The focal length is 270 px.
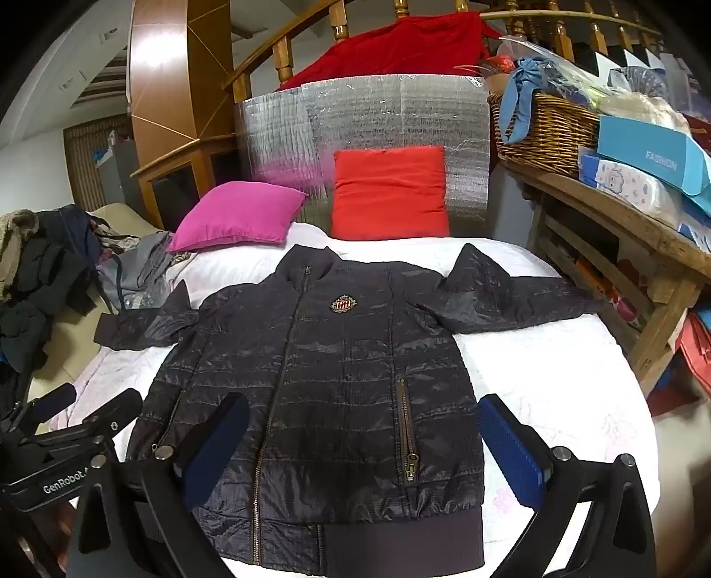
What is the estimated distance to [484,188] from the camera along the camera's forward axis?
2.934 feet

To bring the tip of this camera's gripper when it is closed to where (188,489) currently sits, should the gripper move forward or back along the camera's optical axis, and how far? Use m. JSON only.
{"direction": "back", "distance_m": 0.074}

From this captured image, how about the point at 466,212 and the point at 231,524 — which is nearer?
the point at 231,524

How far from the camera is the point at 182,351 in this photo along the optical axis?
42.5 cm

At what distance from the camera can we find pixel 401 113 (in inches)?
30.93

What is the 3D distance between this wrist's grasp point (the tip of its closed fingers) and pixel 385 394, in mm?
216

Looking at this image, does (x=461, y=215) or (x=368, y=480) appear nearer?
(x=368, y=480)

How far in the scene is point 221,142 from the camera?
82.9 centimetres

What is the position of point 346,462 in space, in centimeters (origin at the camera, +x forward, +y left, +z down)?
(25.7, 1.5, 15.5)

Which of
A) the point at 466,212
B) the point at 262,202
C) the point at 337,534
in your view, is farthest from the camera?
the point at 466,212

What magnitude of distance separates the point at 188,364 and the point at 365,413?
1.054 ft

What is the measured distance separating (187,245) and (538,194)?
1265 mm

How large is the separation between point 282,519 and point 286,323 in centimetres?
33.1

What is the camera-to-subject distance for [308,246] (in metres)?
0.730

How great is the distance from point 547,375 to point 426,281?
28.5cm

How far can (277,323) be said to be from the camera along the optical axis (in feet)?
1.579

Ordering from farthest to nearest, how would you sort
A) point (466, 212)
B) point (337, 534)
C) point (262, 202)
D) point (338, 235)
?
point (466, 212) → point (338, 235) → point (262, 202) → point (337, 534)

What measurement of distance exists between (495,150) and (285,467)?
111.7 centimetres

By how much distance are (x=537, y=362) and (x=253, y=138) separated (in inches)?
46.89

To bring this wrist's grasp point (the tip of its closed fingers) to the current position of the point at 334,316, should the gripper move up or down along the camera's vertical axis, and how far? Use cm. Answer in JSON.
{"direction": "up", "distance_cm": 3.3}

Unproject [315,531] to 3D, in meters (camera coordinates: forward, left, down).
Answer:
(0.206, 0.045, 0.216)

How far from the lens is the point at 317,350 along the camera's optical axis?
16.20 inches

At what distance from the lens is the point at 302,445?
0.277 m

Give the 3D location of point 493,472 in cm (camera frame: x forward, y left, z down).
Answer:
(24.6, -15.0, 18.0)

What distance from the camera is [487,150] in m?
0.791

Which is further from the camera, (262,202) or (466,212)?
(466,212)

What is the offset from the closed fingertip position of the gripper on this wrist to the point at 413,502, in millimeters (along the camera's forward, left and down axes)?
(82, -49, 142)
